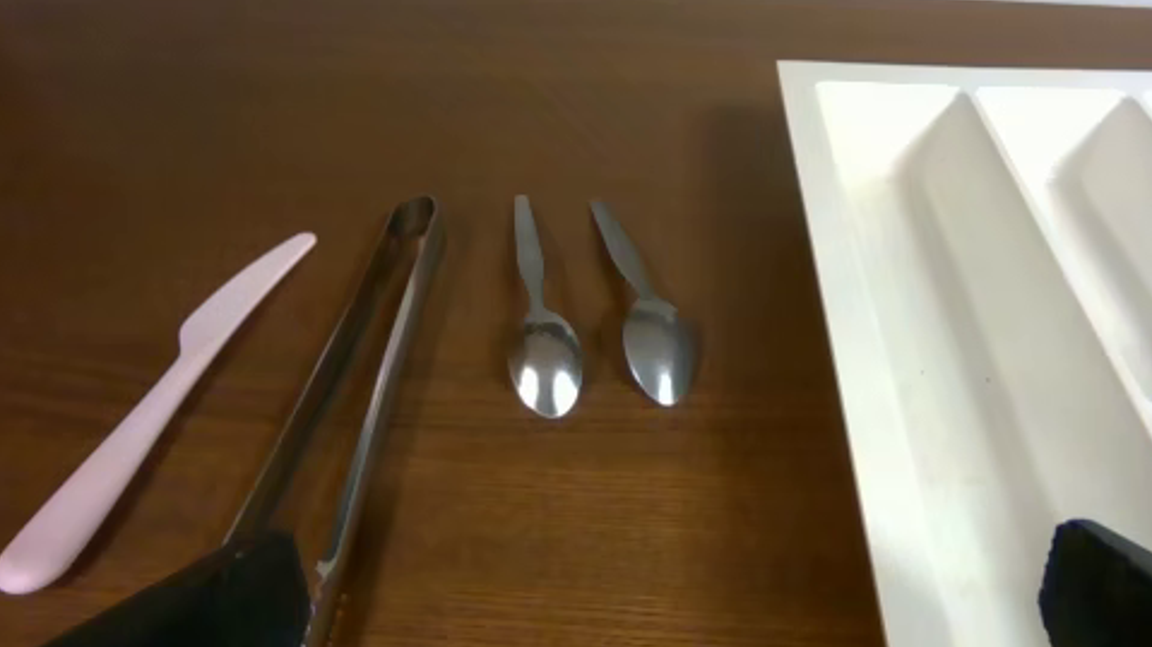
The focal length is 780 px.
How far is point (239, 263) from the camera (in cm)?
34.2
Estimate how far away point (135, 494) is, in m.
0.26
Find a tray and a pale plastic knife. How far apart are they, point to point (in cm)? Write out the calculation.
Tray: at (1076, 383), depth ≈ 26.5 cm
Pale plastic knife: at (44, 549), depth ≈ 23.7 cm
Difference in the image plane ≈ 33.4 cm
Depth difference = 26.5 − 23.7 = 2.8 cm
Straight-line distance = √(difference in the image plane² + depth difference²) = √(33.4² + 2.8²) = 33.5 cm
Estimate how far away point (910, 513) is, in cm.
21.2
